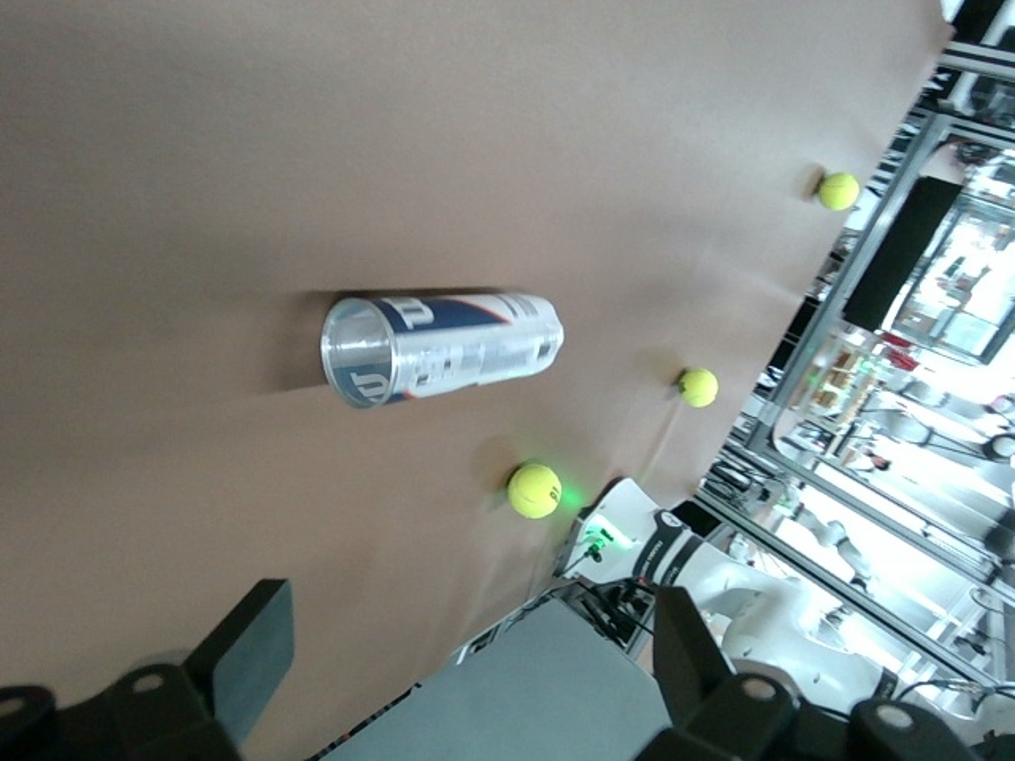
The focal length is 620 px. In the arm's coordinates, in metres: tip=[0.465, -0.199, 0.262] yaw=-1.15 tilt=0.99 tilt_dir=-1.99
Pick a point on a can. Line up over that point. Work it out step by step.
Can: at (400, 347)
Where the gripper would land: (102, 259)
Error right in the image ≈ 0.121 m
Error up in the image ≈ -0.095 m
Image right, in the arm's axes = (cos(yaw), sin(yaw)) = (cos(-1.15), sin(-1.15)) = (0.408, -0.913)
Image up, in the arm's axes = (-sin(yaw), cos(yaw)) = (0.913, 0.408)
Move = error right × image right + error up × image up = 0.121 × (0.408, -0.913) + (-0.095) × (0.913, 0.408) = (-0.037, -0.149) m
New position = tip + move = (0.465, -0.199) + (-0.037, -0.149) = (0.428, -0.348) m
Length of the move = √((-0.037)² + (-0.149)²) = 0.154 m
Lined up before the move (within 0.02 m)? 0.154 ≥ 0.02, so no
